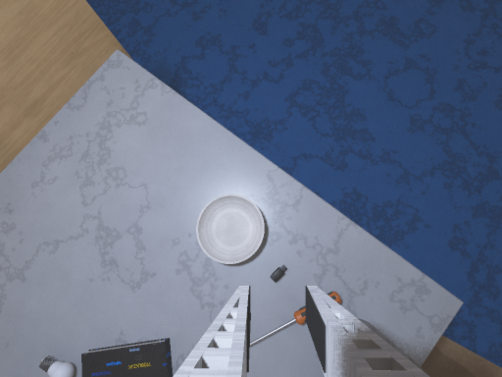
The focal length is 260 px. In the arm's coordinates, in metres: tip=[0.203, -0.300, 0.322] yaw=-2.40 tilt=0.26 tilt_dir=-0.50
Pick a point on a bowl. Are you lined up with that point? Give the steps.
Bowl: pixel (229, 229)
Where the gripper would land: (279, 263)
Error right in the image ≈ -0.074 m
Error up in the image ≈ 0.051 m
Image right, in the arm's axes = (cos(yaw), sin(yaw)) = (cos(-2.40), sin(-2.40)) = (-0.737, -0.675)
Image up, in the arm's axes = (-sin(yaw), cos(yaw)) = (0.675, -0.737)
Move = error right × image right + error up × image up = -0.074 × (-0.737, -0.675) + 0.051 × (0.675, -0.737) = (0.089, 0.012) m
New position = tip + move = (0.203, -0.300) + (0.089, 0.012) = (0.292, -0.288) m
Length of the move = √(0.089² + 0.012²) = 0.090 m
Lined up (within 0.02 m)? 0.090 ≥ 0.02, so no
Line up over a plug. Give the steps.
Plug: pixel (278, 273)
Where the gripper would land: (279, 263)
Error right in the image ≈ -0.001 m
Error up in the image ≈ -0.013 m
Image right, in the arm's axes = (cos(yaw), sin(yaw)) = (cos(-2.40), sin(-2.40)) = (-0.737, -0.675)
Image up, in the arm's axes = (-sin(yaw), cos(yaw)) = (0.675, -0.737)
Move = error right × image right + error up × image up = -0.001 × (-0.737, -0.675) + (-0.013) × (0.675, -0.737) = (-0.008, 0.010) m
New position = tip + move = (0.203, -0.300) + (-0.008, 0.010) = (0.195, -0.290) m
Length of the move = √((-0.008)² + 0.010²) = 0.013 m
Lined up to begin with (within 0.02 m)? 0.013 < 0.02, so yes
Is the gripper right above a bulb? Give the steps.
Bulb: pixel (57, 367)
Where the gripper would land: (279, 263)
Error right in the image ≈ -0.315 m
Error up in the image ≈ -0.141 m
Image right, in the arm's axes = (cos(yaw), sin(yaw)) = (cos(-2.40), sin(-2.40)) = (-0.737, -0.675)
Image up, in the arm's axes = (-sin(yaw), cos(yaw)) = (0.675, -0.737)
Move = error right × image right + error up × image up = -0.315 × (-0.737, -0.675) + (-0.141) × (0.675, -0.737) = (0.137, 0.317) m
New position = tip + move = (0.203, -0.300) + (0.137, 0.317) = (0.340, 0.017) m
Length of the move = √(0.137² + 0.317²) = 0.345 m
Lined up (within 0.02 m)? 0.345 ≥ 0.02, so no
